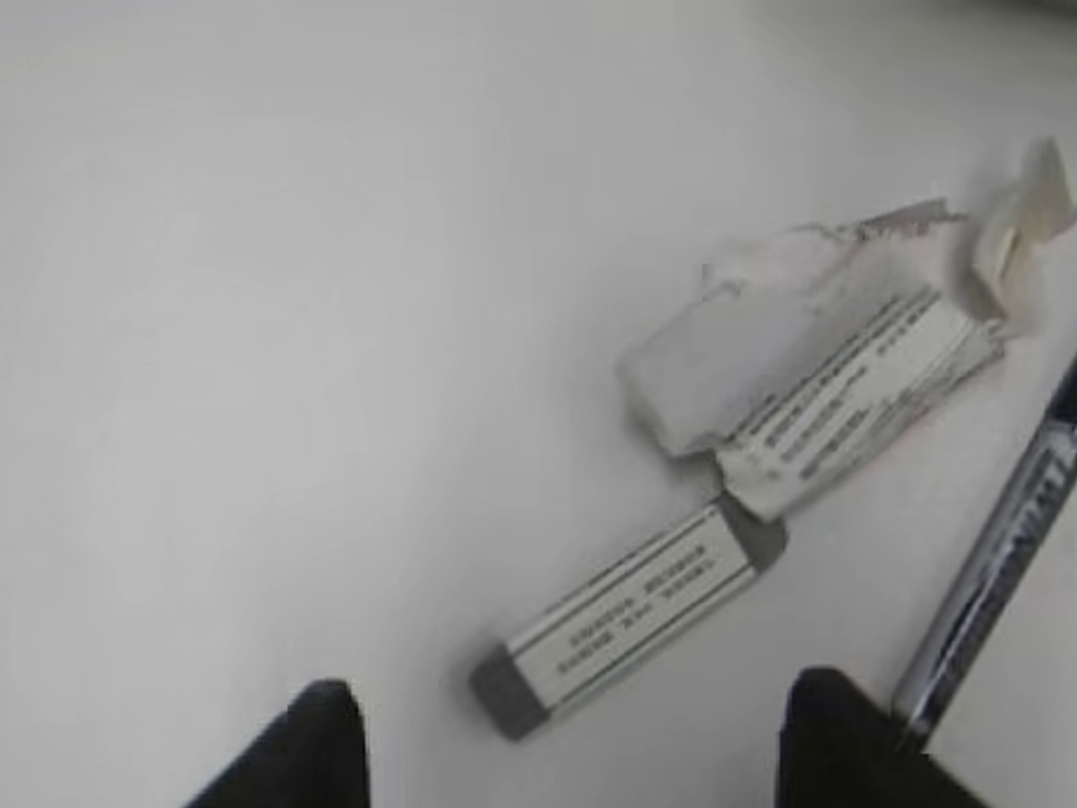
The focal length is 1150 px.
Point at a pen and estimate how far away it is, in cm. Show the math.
Location: (1049, 472)
Edges: (1021, 457), (1074, 487)
Apparent size = √((1074 − 1021)² + (487 − 457)²) = 61 px
Actual size ≈ 1.1 cm
Distance from the camera = focal length × actual size / apparent size = 1150 × 1.1 / 61 = 20.7 cm
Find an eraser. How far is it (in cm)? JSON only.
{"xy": [625, 618], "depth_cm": 20.3}
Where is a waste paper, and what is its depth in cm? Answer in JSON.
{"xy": [826, 354], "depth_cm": 19.3}
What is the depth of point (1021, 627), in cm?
22.8
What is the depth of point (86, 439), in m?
0.197
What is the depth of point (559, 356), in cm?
21.1
